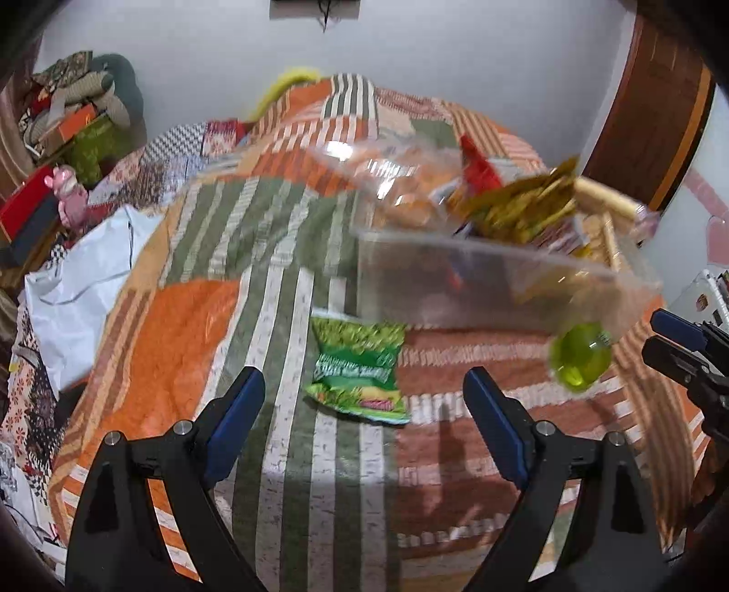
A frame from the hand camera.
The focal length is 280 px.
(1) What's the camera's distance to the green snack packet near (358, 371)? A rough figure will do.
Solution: About 0.14 meters
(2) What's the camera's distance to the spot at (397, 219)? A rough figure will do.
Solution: About 0.13 meters
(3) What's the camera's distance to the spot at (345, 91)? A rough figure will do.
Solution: About 0.50 meters
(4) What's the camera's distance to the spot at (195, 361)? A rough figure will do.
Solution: About 0.15 meters
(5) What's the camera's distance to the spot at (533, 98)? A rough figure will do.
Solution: About 1.21 meters
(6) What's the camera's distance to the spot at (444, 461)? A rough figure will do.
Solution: About 0.12 meters
